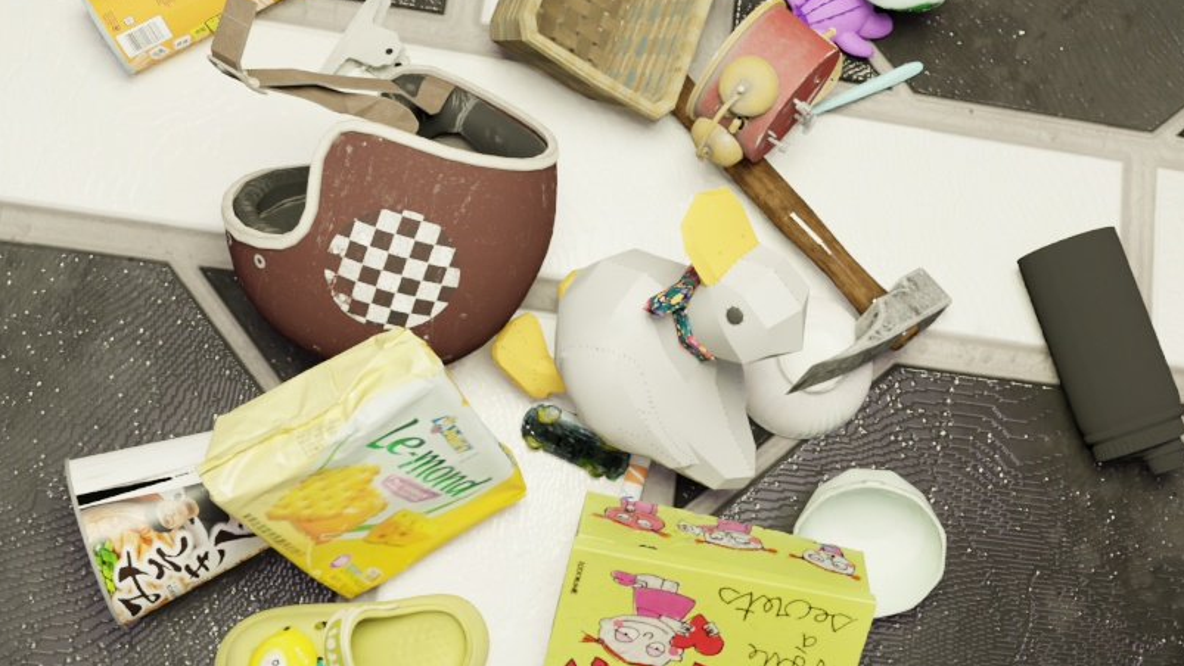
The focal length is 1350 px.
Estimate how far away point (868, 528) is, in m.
1.01
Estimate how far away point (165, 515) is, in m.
0.89
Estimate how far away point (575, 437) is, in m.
1.03
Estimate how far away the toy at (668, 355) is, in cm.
96.8
